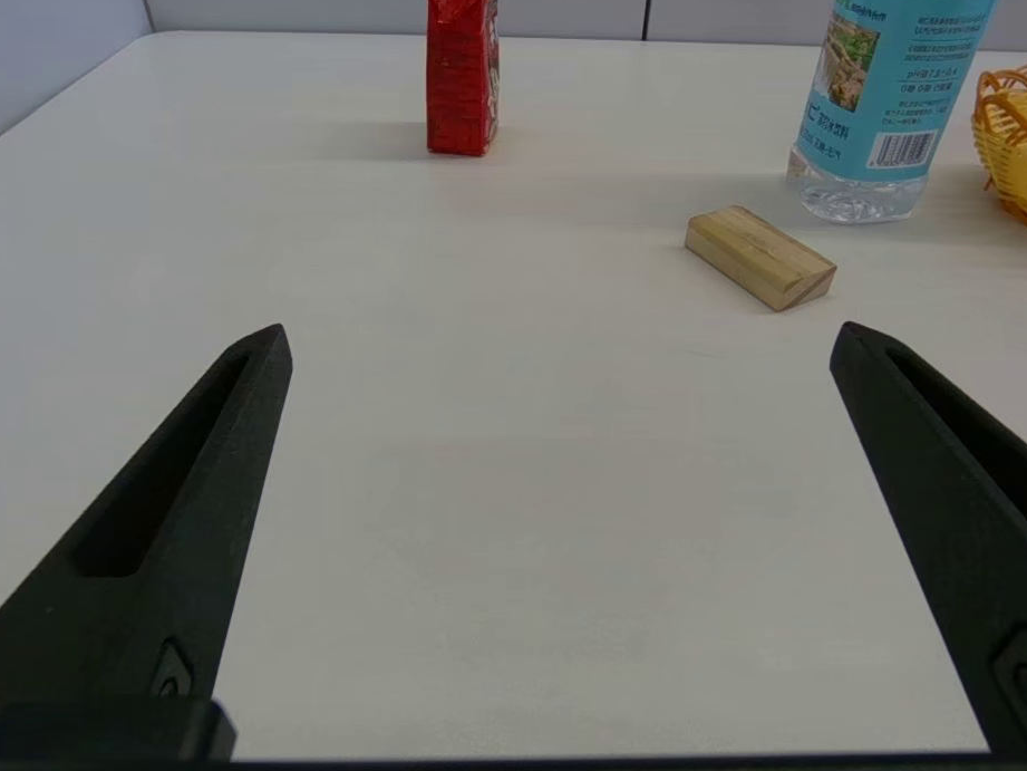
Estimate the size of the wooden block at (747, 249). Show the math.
Actual span ≈ 6.5 cm
Edges: (697, 215), (818, 296)
Span in the image = √((818 − 697)² + (296 − 215)²) = 146 px
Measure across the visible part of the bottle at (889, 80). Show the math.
Actual span ≈ 6.3 cm
Edges: (821, 52), (951, 106)
Span in the image = √((951 − 821)² + (106 − 52)²) = 141 px
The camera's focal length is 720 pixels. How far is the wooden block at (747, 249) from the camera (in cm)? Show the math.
Depth = focal length × actual span / span in the image = 720 × 6.5 / 146 = 32.1 cm
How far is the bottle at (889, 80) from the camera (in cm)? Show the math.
Depth = focal length × actual span / span in the image = 720 × 6.3 / 141 = 32.2 cm
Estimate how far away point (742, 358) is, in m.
0.276
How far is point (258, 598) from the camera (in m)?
0.194
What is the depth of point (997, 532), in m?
0.080
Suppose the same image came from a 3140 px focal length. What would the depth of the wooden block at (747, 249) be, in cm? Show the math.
Depth = focal length × actual span / span in the image = 3140 × 6.5 / 146 = 139.8 cm
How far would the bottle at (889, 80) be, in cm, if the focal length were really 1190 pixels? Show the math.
Depth = focal length × actual span / span in the image = 1190 × 6.3 / 141 = 53.2 cm
